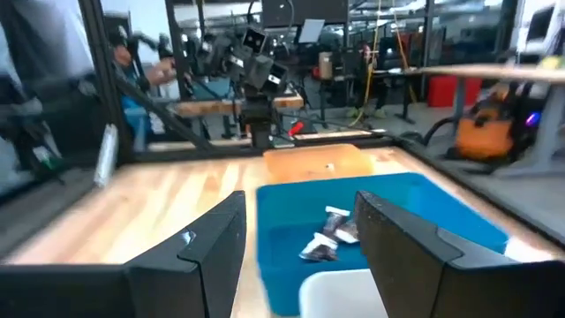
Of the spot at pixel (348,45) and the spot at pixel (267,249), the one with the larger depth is the spot at pixel (348,45).
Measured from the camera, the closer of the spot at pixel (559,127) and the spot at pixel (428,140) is the spot at pixel (559,127).
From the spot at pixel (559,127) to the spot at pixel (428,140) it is 0.98 metres.
